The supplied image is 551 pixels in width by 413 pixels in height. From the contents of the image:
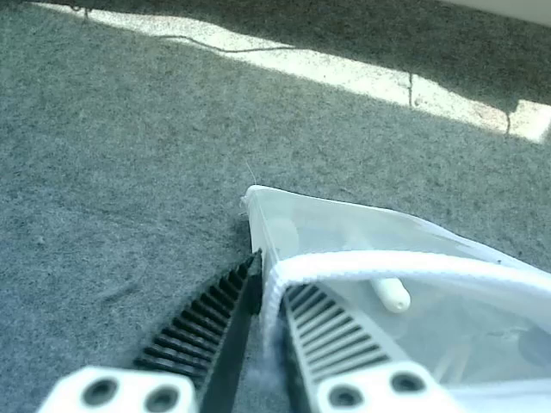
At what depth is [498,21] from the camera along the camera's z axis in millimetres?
411

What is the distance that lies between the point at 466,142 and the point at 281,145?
0.172 m

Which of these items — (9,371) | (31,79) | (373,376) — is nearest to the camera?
(373,376)

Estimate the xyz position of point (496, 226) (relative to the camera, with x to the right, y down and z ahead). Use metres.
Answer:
(0.191, 0.018, 0.338)

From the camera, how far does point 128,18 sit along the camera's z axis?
1.239 feet

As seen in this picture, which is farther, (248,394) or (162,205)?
(162,205)

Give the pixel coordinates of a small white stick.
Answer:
(386, 294)

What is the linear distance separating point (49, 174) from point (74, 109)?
6.3 cm

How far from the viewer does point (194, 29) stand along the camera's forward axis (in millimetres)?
378

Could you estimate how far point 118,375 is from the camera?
7.6 cm

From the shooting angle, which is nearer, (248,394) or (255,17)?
(248,394)

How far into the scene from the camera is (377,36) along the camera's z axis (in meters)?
0.393

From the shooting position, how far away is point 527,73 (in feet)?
1.287

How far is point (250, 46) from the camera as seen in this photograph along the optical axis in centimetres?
37.8

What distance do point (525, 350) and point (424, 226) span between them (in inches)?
4.56

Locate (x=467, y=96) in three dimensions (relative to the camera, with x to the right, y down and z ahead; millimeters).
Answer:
(186, -106, 378)

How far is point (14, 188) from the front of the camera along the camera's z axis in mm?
317

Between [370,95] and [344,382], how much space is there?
0.336 metres
